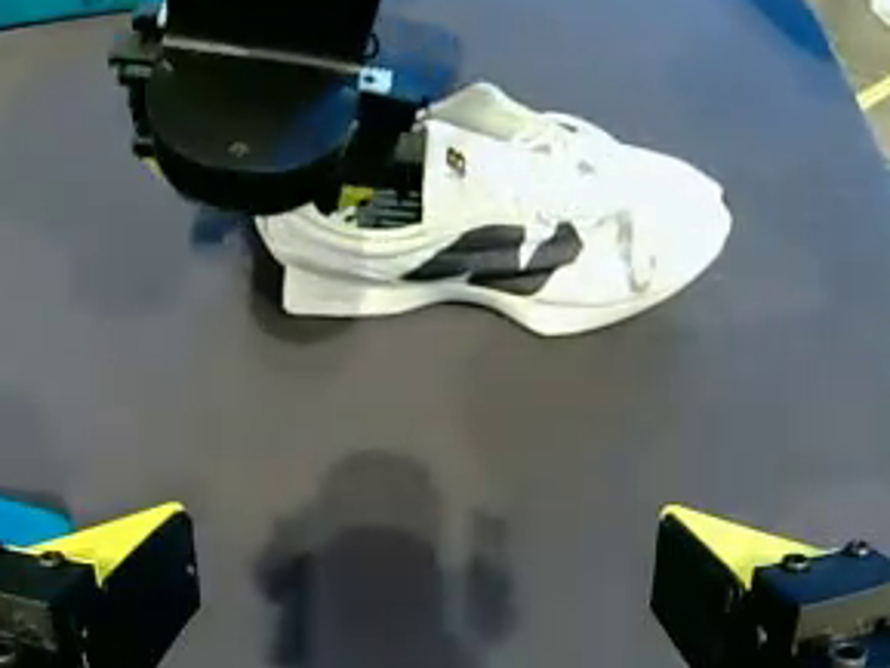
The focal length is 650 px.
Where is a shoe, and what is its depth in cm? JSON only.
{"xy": [552, 226], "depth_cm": 33.4}
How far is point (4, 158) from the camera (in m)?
0.42
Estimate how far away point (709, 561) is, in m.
0.09
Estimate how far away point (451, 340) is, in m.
0.39
